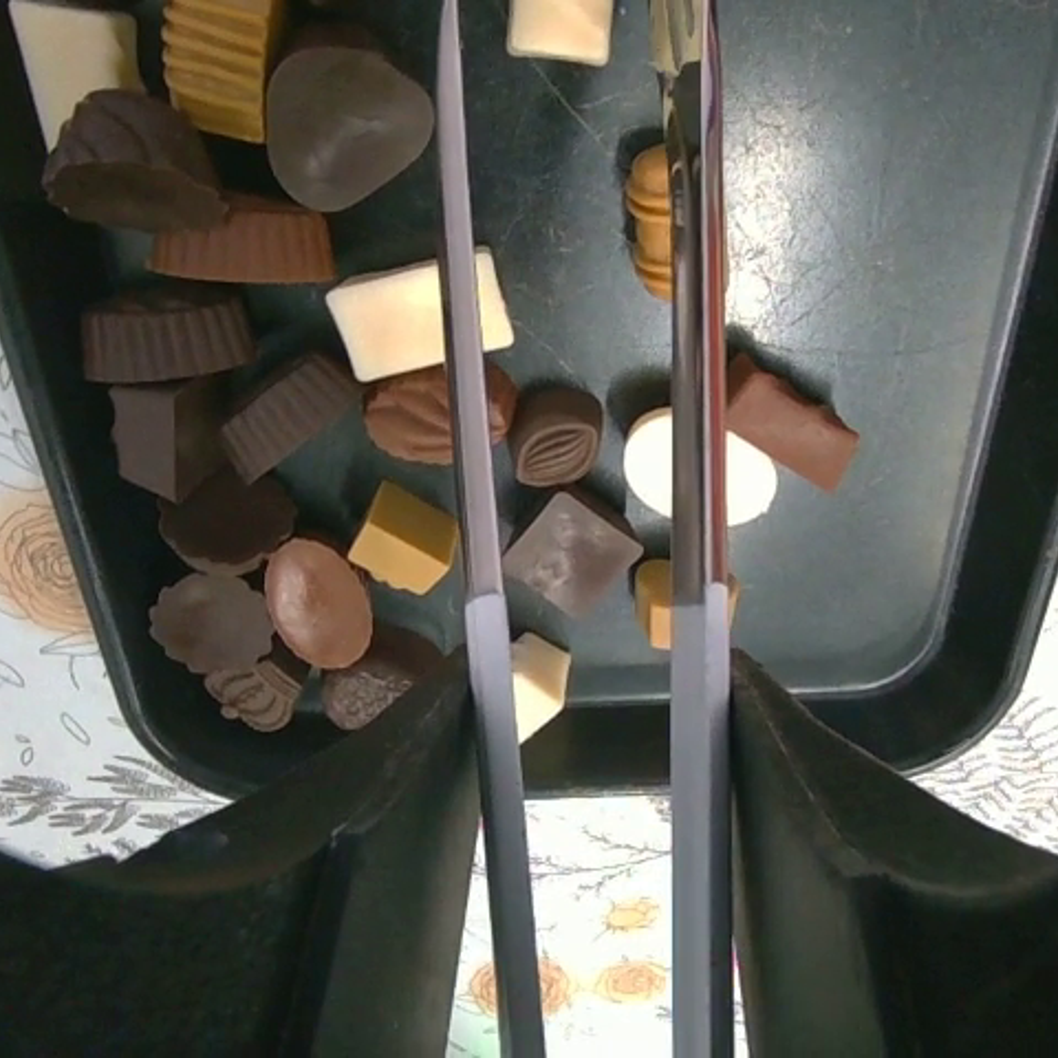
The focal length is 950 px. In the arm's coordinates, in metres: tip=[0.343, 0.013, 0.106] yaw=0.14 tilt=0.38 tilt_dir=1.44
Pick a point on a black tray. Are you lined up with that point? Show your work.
Black tray: pixel (959, 131)
Spot straight below the gripper: (571, 445)
Gap right in the picture ≈ 0.087 m
Gap up in the picture ≈ 0.066 m
Picture right, in the arm's axes = (cos(yaw), sin(yaw)) = (cos(0.14), sin(0.14)) = (0.990, 0.140)
Picture up, in the arm's axes = (-sin(yaw), cos(yaw)) = (-0.140, 0.990)
Move = gap right * picture right + gap up * picture up = 0.087 * (0.990, 0.140) + 0.066 * (-0.140, 0.990) = (0.077, 0.078) m
Goal = tip + move = (0.343, 0.013) + (0.077, 0.078) = (0.420, 0.091) m
Distance to move = sqrt(0.077^2 + 0.078^2) = 0.110 m
Lined up (within 0.02 m)? 0.110 >= 0.02, so no
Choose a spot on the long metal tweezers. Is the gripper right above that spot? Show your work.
Long metal tweezers: pixel (486, 607)
Spot straight below the gripper: (571, 445)
Gap right in the picture ≈ -0.016 m
Gap up in the picture ≈ 0.020 m, after correcting for the viewing angle (in raw pixels, the point is below the landing spot)
Picture right, in the arm's axes = (cos(yaw), sin(yaw)) = (cos(0.14), sin(0.14)) = (0.990, 0.140)
Picture up, in the arm's axes = (-sin(yaw), cos(yaw)) = (-0.140, 0.990)
Move = gap right * picture right + gap up * picture up = -0.016 * (0.990, 0.140) + 0.020 * (-0.140, 0.990) = (-0.019, 0.018) m
Goal = tip + move = (0.343, 0.013) + (-0.019, 0.018) = (0.324, 0.031) m
Distance to move = sqrt((-0.019)^2 + 0.018^2) = 0.026 m
Lined up (within 0.02 m)? 0.026 >= 0.02, so no
